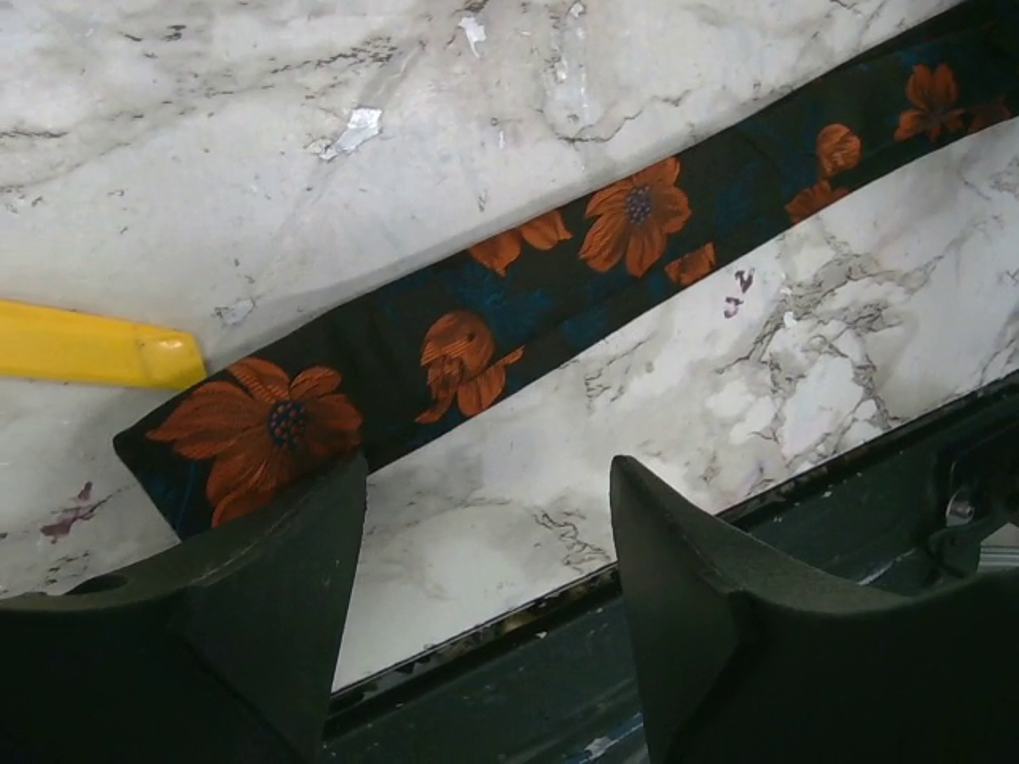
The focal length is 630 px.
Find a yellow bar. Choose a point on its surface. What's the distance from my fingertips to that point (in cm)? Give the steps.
Where the fingertips would meet: pixel (486, 469), depth ≈ 14.9 cm
Yellow bar: pixel (48, 343), depth ≈ 12.5 cm
Forward = object depth - fingertip depth = 12.5 - 14.9 = -2.4 cm
Right of the fingertips ≈ -8.8 cm
Down from the fingertips ≈ -2.8 cm
Distance = sqrt(forward^2 + right^2 + down^2) = sqrt((-2.4)^2 + (-8.8)^2 + (-2.8)^2) = 9.5 cm
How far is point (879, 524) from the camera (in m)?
0.325
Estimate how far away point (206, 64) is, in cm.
13.5
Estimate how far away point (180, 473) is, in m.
0.143
